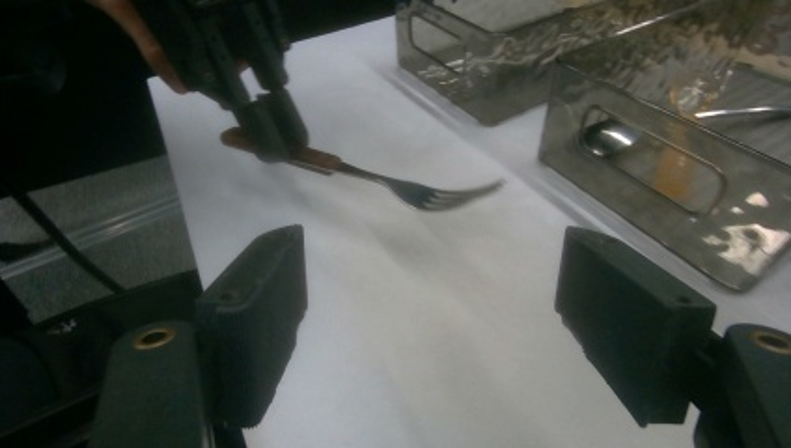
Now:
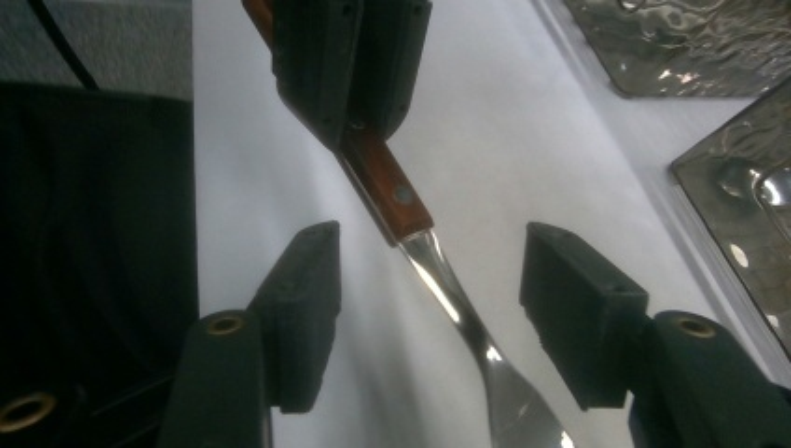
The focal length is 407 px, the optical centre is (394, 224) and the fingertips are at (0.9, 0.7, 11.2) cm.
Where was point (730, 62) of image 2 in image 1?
[547, 73]
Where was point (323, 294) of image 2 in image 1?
[277, 302]
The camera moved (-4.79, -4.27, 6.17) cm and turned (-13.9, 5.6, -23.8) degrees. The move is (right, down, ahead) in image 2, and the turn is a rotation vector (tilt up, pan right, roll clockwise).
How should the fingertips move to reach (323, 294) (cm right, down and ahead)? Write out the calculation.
In image 1: (277, 302)
Lens distortion: small
With the camera's turn undone = (277, 302) rotated by (13.9, -5.6, 23.8) degrees = (232, 142)
Parallax in y = 142 - 294 = -152 px
Pixels from centre = 142 - 224 = -82 px
Depth = (focal length * move down - pixels from centre * move ahead) / parallax = (407 * (-4.27) - (-82) * 6.17) / (-152) = (-1737.89 - (-505.94)) / (-152) = -1231.95 / (-152) = 8.1 cm
Right of the camera = (x - centre x) * depth / focal length = (323 - 394) * 8.1 / 407 = -1.4 cm
Down from the camera = (y - centre y) * depth / focal length = (294 - 224) * 8.1 / 407 = 1.4 cm
From the fingertips = (right, down, depth) - fingertips = (-1.4, 1.4, 8.1) - (0.9, 0.7, 11.2) = (-2.3, 0.7, -3.1) cm
Is that point where the fingertips would close? maybe
